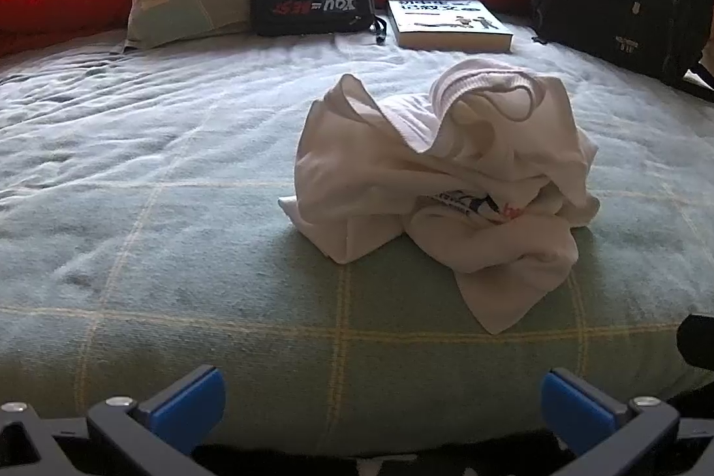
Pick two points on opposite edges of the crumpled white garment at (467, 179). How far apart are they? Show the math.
Physical size: about 19.0 cm
Edge pixels: (310, 106), (572, 228)
Apparent size = sqrt((572 - 310)^2 + (228 - 106)^2) = 289 px
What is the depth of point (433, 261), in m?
0.328
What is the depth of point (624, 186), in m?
0.422
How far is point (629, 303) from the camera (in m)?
0.318
